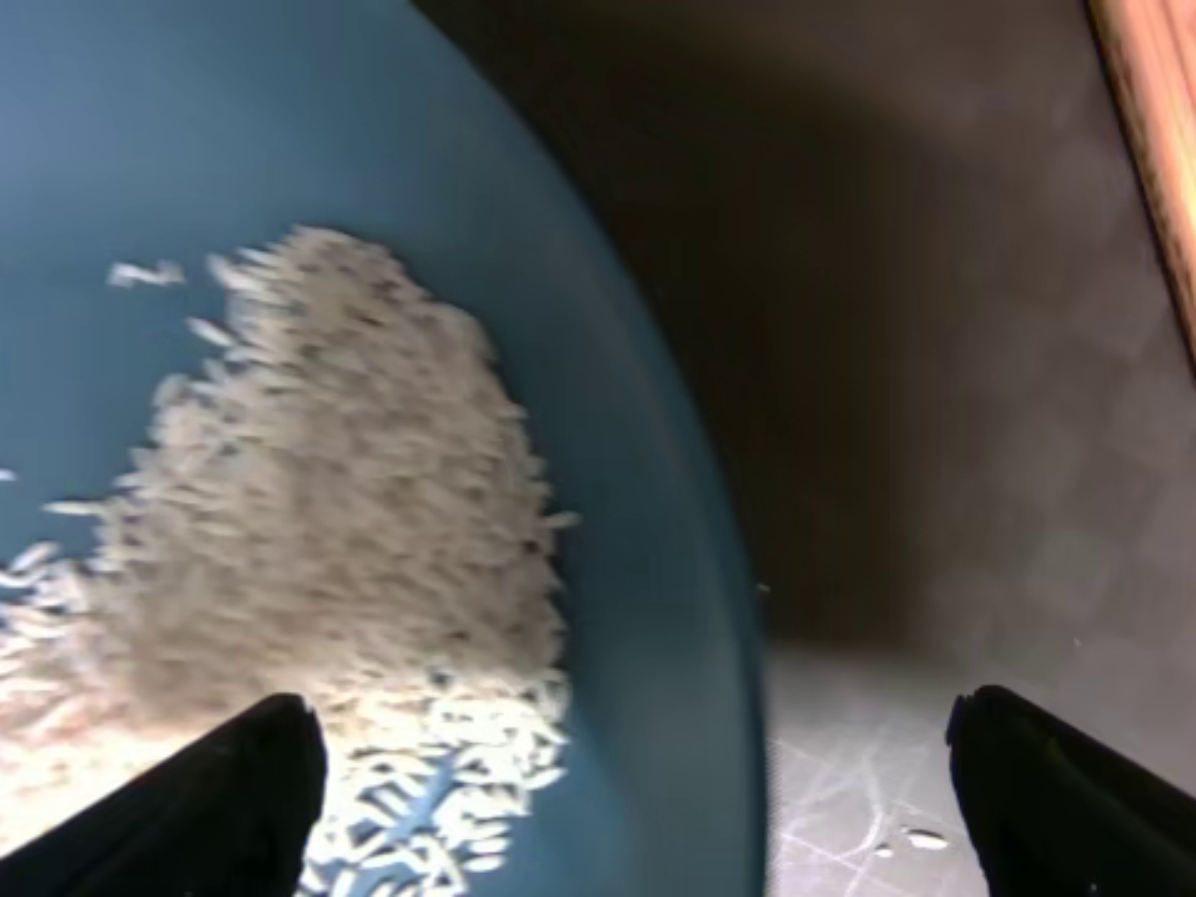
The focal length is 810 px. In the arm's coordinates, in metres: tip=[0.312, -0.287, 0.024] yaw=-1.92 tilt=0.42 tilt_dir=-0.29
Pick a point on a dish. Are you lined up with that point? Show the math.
Dish: pixel (203, 125)
Spot straight below the gripper: (622, 714)
Offset right in the picture: about -0.060 m
Offset up in the picture: about 0.078 m
Picture right, in the arm's axes = (cos(yaw), sin(yaw)) = (cos(-1.92), sin(-1.92)) = (-0.342, -0.940)
Picture up, in the arm's axes = (-sin(yaw), cos(yaw)) = (0.940, -0.342)
Move = offset right * picture right + offset up * picture up = -0.060 * (-0.342, -0.940) + 0.078 * (0.940, -0.342) = (0.094, 0.030) m
New position = tip + move = (0.312, -0.287) + (0.094, 0.030) = (0.406, -0.257) m
Length of the move = sqrt(0.094^2 + 0.030^2) = 0.099 m
Lined up (within 0.02 m)? 0.099 >= 0.02, so no
